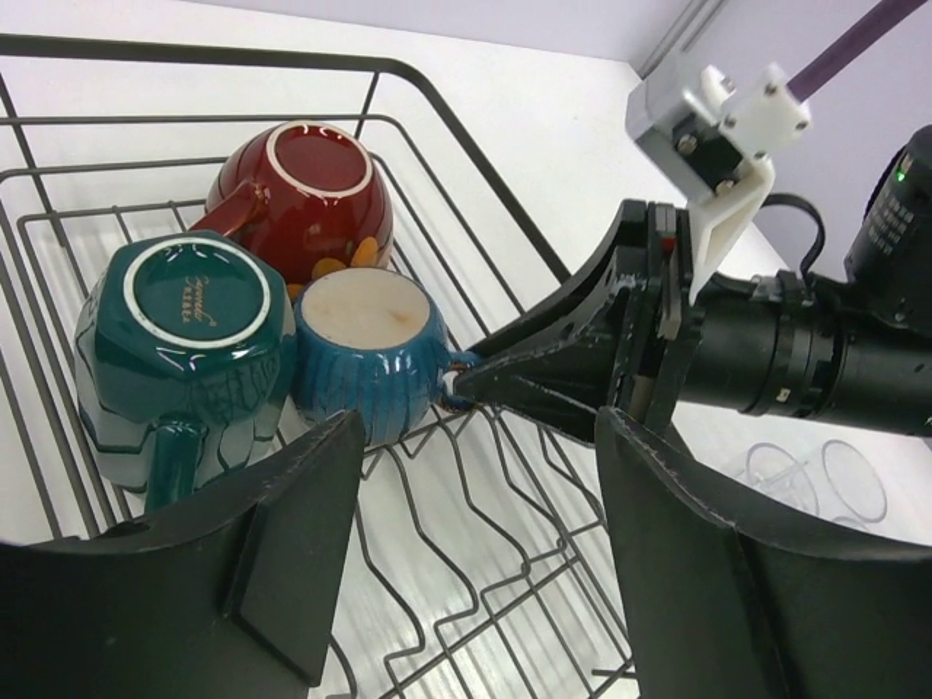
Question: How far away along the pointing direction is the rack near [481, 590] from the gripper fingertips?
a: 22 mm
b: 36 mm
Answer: a

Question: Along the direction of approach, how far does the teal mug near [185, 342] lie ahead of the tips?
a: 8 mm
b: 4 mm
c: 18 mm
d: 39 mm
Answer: d

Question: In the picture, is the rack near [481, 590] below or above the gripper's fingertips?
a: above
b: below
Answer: b

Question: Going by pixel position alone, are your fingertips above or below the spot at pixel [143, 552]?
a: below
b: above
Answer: b

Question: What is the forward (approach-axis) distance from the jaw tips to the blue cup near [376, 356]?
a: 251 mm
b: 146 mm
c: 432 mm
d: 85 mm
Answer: d

